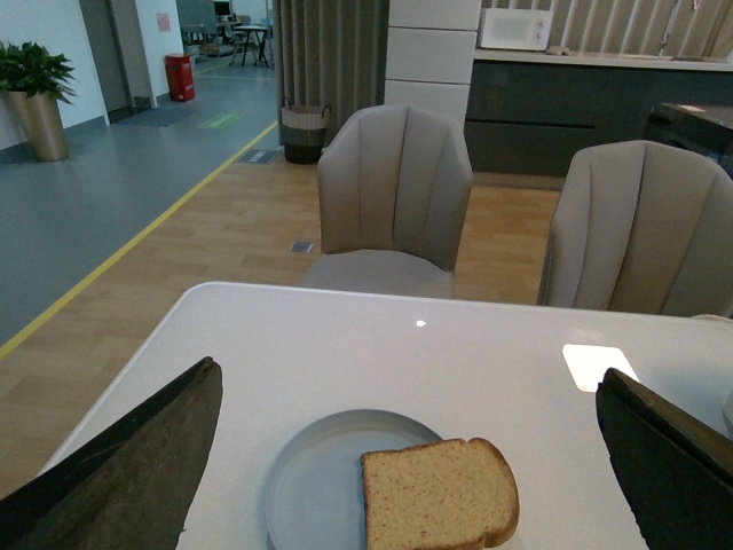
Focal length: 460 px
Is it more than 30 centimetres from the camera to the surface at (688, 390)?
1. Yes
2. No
1. Yes
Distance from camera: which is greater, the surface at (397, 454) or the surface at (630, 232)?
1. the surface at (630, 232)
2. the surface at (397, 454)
1. the surface at (630, 232)
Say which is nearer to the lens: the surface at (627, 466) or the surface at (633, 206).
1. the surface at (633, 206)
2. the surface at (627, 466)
2. the surface at (627, 466)
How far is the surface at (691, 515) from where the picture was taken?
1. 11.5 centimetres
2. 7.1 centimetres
2. 7.1 centimetres
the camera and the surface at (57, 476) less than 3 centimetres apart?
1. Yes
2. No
2. No
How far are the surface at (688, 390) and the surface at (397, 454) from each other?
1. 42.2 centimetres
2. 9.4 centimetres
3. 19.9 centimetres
1. 42.2 centimetres
